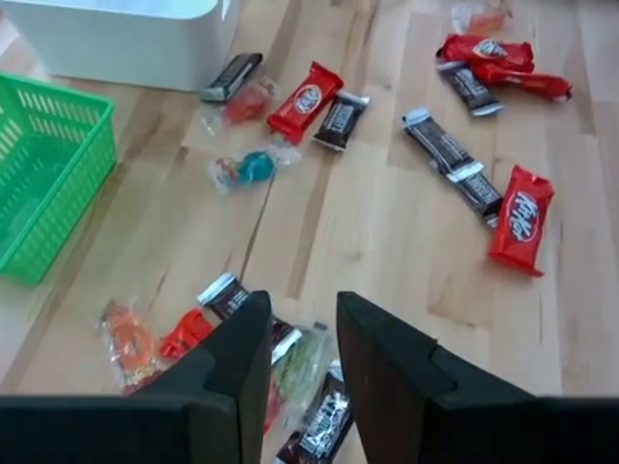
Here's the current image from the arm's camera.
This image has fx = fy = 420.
Suppose the arm on whichever side of the frame is closer handles the red candy bar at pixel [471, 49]. Is that the left-side arm?
No
If this photo were rotated a quarter turn anticlockwise, which part would the red wrapper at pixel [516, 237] end up in, bottom or top?
Top
A caption banner slides in from one edge of the photo. From which edge, bottom or top, must it come to cover the red wrapper before the red candy bar?
Bottom
Which is safer from a crop that removes the bottom part of the photo, the red wrapper or the red candy bar?
The red candy bar
